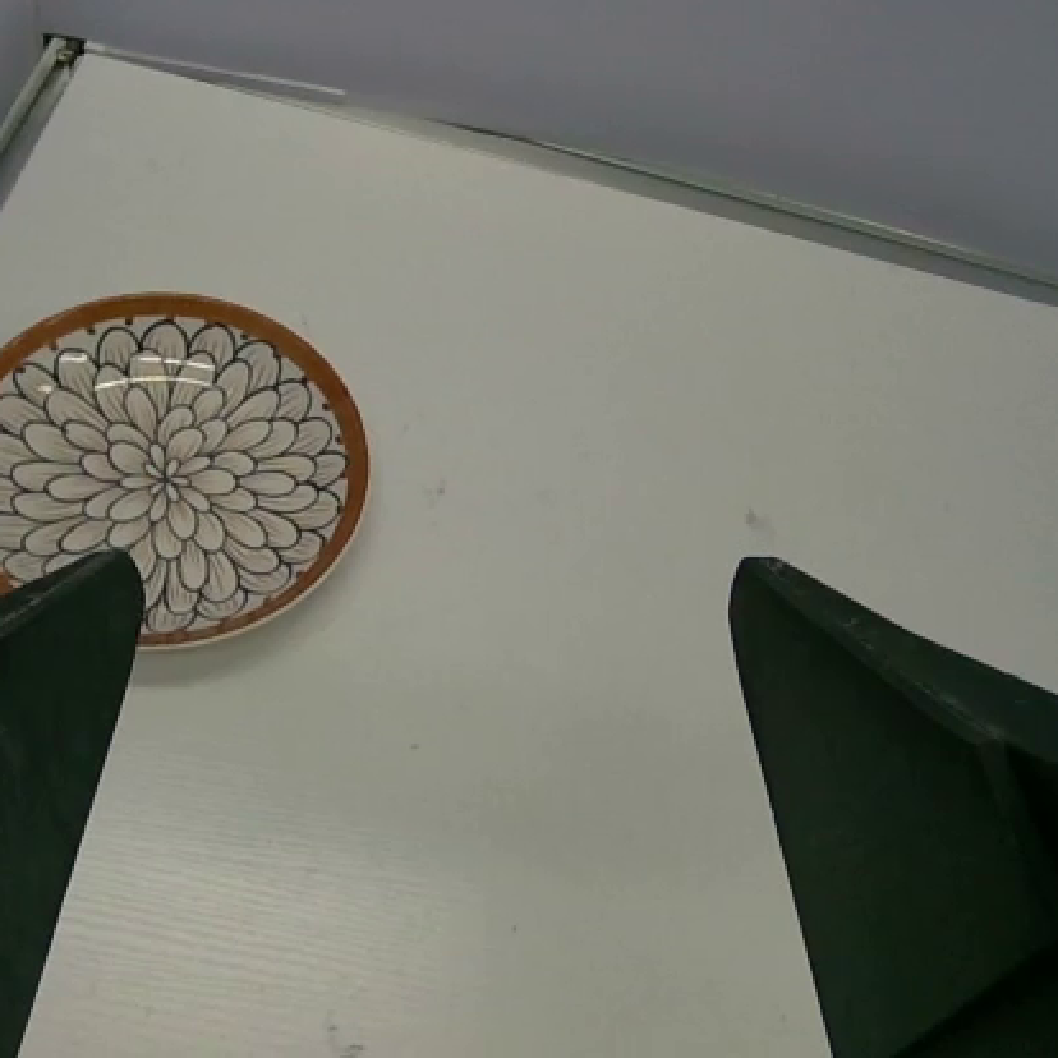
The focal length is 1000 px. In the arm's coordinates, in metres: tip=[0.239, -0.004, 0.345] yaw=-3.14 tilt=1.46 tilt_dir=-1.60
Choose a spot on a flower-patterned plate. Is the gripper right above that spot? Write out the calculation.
Flower-patterned plate: at (167, 430)
Where the gripper would land: (287, 918)
Error right in the image ≈ -0.088 m
Error up in the image ≈ 0.233 m
Image right, in the arm's axes = (cos(yaw), sin(yaw)) = (cos(-3.14), sin(-3.14)) = (-1.000, -0.002)
Image up, in the arm's axes = (-sin(yaw), cos(yaw)) = (0.002, -1.000)
Move = error right × image right + error up × image up = -0.088 × (-1.000, -0.002) + 0.233 × (0.002, -1.000) = (0.088, -0.233) m
Goal = tip + move = (0.239, -0.004) + (0.088, -0.233) = (0.327, -0.237) m
Distance to move = √(0.088² + (-0.233)²) = 0.249 m
Lined up (within 0.02 m)? 0.249 ≥ 0.02, so no
